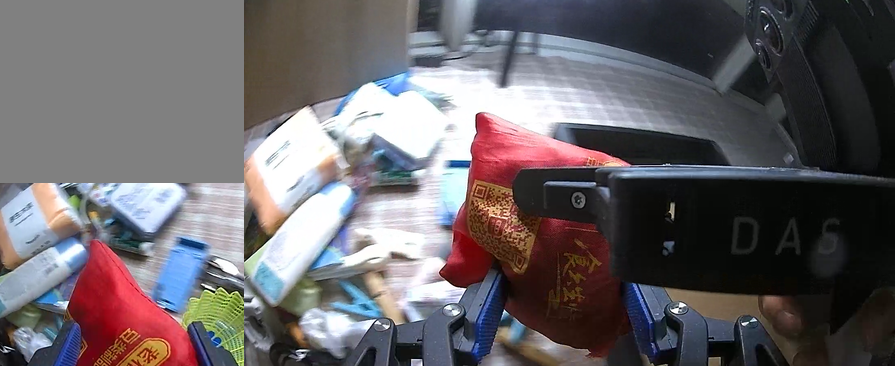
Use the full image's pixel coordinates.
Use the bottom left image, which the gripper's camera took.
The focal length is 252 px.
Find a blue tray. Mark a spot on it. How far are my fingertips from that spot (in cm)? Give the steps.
Where the fingertips would meet: pixel (134, 330), depth ≈ 12.9 cm
Blue tray: pixel (181, 270), depth ≈ 25.8 cm
Ahead = object depth − fingertip depth = 25.8 − 12.9 = 12.9 cm
Right of the fingertips ≈ 5.0 cm
Down from the fingertips ≈ -2.6 cm
Total distance = √(ahead² + right² + down²) = √(12.9² + 5.0² + (-2.6)²) = 14.1 cm
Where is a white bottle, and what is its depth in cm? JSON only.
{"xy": [38, 281], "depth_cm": 27.7}
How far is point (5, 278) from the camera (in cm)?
27.9
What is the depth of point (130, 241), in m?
0.288
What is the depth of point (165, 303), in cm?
25.1
